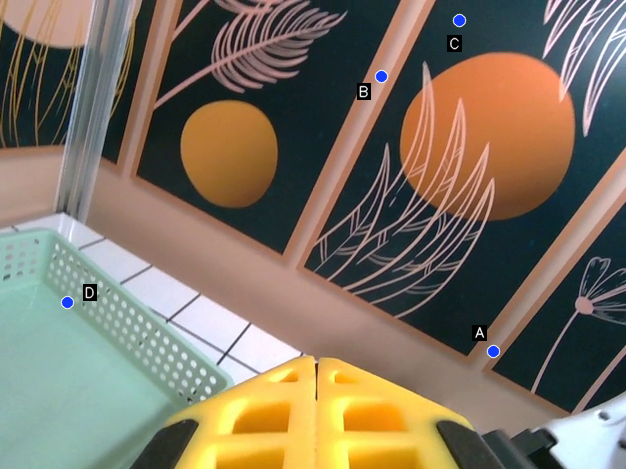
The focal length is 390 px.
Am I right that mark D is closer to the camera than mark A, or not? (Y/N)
Y
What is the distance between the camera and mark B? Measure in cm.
~54.9 cm
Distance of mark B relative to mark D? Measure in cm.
~53.1 cm
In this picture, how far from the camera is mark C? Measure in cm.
~50.5 cm
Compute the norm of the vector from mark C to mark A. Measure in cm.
~49.4 cm
